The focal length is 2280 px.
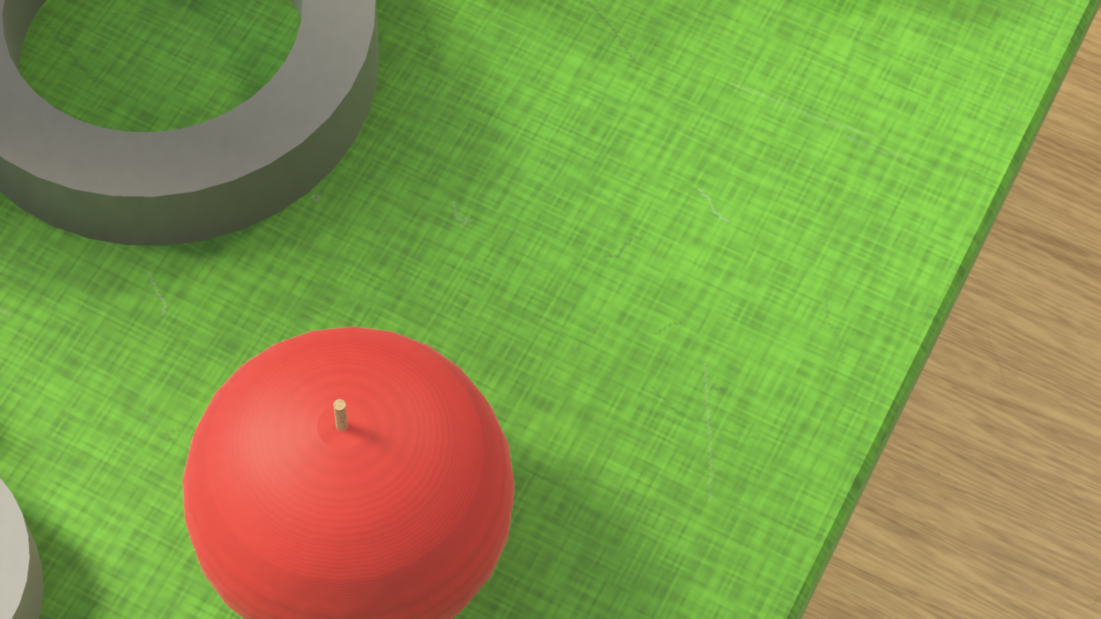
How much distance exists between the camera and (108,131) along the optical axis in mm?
563

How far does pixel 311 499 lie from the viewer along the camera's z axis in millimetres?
474

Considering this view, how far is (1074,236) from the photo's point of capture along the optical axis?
4.639 ft

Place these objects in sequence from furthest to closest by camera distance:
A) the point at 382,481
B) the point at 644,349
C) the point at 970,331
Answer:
1. the point at 970,331
2. the point at 644,349
3. the point at 382,481

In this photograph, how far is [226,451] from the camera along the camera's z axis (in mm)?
484

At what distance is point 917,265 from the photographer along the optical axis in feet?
1.902

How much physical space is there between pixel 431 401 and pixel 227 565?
0.055m

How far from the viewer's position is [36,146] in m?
0.560

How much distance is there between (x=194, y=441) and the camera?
49.8 cm

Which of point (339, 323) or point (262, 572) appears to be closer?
point (262, 572)

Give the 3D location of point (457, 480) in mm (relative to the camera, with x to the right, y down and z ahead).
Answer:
(-20, 36, 483)

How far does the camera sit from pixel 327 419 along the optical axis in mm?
480

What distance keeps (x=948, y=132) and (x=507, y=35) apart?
0.392 ft

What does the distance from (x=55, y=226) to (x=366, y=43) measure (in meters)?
0.091

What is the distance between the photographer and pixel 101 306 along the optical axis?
1.861 feet

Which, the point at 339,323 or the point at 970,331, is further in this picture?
the point at 970,331

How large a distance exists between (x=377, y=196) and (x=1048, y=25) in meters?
0.188

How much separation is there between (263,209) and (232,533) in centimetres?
12.0

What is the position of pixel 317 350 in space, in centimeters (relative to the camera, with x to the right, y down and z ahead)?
(-5.0, 0.9, 49.3)

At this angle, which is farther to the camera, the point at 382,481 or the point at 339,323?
the point at 339,323

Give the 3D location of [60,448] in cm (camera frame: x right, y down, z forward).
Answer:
(-11.8, 3.3, 54.9)

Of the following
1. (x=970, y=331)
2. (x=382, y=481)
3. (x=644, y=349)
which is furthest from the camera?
(x=970, y=331)
